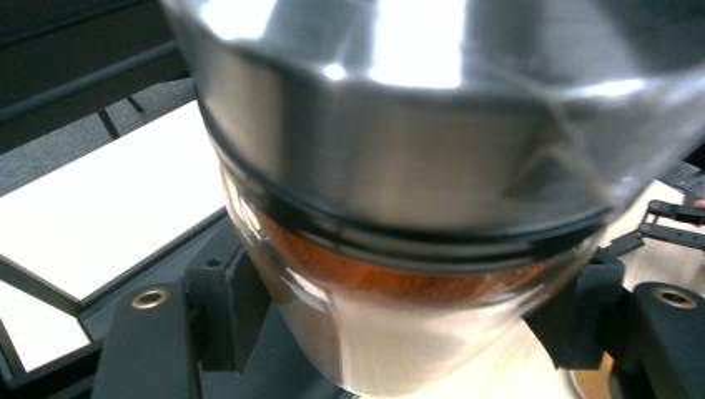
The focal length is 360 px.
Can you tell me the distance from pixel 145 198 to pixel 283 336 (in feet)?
0.622

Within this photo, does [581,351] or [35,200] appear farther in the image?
[35,200]

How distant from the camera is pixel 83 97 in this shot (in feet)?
0.592

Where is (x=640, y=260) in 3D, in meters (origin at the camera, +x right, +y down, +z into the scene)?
(0.286, 0.060, 0.355)

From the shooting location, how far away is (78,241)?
0.316 m

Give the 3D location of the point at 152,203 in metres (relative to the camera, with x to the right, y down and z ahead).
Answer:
(-0.192, 0.004, 0.343)

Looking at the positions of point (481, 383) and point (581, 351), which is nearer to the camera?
point (581, 351)

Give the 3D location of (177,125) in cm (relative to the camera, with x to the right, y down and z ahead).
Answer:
(-19.8, -8.4, 40.5)

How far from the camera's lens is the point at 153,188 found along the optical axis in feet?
1.158

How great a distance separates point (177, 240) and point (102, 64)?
180 mm

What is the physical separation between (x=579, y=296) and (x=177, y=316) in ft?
0.252

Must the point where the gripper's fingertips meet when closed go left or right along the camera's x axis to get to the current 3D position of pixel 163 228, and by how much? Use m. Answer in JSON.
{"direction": "left", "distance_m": 0.183}

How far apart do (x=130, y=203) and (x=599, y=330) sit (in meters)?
0.376

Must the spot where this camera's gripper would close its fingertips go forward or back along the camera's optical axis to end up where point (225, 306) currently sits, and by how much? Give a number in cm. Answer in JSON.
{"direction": "back", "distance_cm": 4.1}

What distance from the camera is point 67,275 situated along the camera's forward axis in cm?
29.9

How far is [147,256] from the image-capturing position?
312 millimetres

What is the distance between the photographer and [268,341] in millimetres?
291

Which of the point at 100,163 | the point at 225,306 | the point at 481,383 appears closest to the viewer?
the point at 225,306

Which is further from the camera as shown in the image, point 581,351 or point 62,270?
point 62,270

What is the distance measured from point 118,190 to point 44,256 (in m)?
0.081

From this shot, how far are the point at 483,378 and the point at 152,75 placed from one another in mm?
309

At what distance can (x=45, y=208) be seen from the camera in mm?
333

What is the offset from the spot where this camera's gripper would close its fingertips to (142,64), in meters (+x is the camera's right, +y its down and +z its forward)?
(-0.123, -0.081, 0.079)

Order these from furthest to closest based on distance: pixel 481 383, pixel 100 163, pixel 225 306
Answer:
pixel 100 163 > pixel 481 383 > pixel 225 306

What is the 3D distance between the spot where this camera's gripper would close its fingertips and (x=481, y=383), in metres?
0.230

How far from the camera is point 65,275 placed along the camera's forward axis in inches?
11.76

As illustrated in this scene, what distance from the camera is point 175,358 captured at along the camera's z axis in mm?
54
